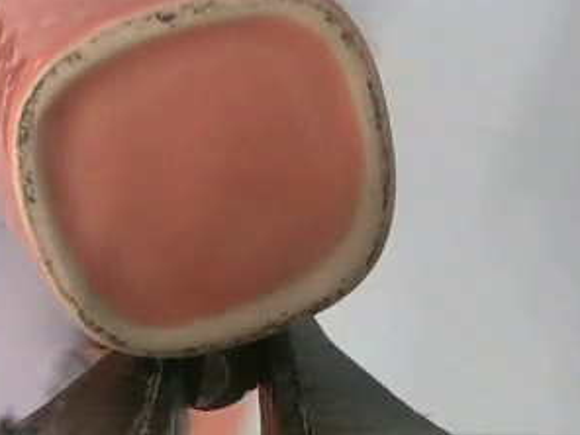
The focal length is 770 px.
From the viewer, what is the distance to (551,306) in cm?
44.2

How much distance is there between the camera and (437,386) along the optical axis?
1.585ft

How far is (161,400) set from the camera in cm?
8.6

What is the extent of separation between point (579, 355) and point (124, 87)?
0.398m

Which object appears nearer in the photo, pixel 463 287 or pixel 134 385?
pixel 134 385

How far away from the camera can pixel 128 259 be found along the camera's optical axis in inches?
3.20

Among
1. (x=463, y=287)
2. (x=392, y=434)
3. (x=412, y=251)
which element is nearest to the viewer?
(x=392, y=434)

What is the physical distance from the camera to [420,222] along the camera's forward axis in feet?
1.736

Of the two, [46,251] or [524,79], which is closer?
[46,251]

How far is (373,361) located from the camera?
1.727 ft

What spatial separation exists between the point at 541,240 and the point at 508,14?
6.38 inches

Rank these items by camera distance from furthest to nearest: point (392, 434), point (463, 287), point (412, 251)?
point (412, 251) → point (463, 287) → point (392, 434)

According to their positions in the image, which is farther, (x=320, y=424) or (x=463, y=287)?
(x=463, y=287)

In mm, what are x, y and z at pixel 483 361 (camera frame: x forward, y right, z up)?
(464, 114, -85)

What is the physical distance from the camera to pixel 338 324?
1.833ft

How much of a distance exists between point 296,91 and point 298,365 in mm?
36

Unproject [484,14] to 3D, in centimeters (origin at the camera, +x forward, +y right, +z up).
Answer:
(53.6, 13.4, 14.0)

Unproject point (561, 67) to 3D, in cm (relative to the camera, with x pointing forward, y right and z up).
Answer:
(47.8, 16.5, 9.2)

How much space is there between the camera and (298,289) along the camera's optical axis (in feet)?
0.294

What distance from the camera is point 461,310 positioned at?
0.485m

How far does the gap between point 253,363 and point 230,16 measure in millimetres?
52

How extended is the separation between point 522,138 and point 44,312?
0.558 m

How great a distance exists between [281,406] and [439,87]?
0.488m
